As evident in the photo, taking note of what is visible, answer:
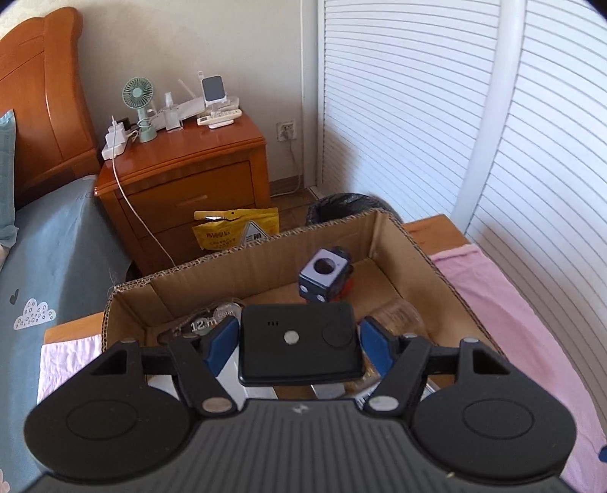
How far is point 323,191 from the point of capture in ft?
4.269

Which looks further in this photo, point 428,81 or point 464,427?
point 428,81

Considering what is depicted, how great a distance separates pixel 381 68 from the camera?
0.627m

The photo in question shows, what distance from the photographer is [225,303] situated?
23.8 cm

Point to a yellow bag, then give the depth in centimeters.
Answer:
[235,228], 78.3 centimeters

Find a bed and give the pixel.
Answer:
[46, 258]

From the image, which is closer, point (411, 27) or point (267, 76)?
point (411, 27)

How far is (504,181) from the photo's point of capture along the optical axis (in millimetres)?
395

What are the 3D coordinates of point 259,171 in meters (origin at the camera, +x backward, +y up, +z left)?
(-0.759, 0.229, 0.109)

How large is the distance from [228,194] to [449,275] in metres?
0.638

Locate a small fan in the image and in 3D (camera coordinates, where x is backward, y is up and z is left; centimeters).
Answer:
(139,95), at (-63.7, 46.9, 47.1)

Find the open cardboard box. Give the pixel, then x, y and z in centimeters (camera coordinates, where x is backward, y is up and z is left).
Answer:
[425,262], at (-20.2, -0.6, -9.7)

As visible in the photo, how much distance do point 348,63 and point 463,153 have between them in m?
0.513

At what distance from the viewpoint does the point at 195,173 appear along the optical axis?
0.675m

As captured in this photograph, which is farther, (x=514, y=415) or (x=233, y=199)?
(x=233, y=199)

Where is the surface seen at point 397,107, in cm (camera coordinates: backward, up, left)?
(-64.0, 38.7, -26.0)

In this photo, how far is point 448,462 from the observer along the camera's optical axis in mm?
37

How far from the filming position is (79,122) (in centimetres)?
57.0

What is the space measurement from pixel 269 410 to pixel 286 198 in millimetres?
1291

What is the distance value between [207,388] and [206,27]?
3.492ft

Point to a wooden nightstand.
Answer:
(182, 178)

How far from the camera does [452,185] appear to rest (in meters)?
0.564
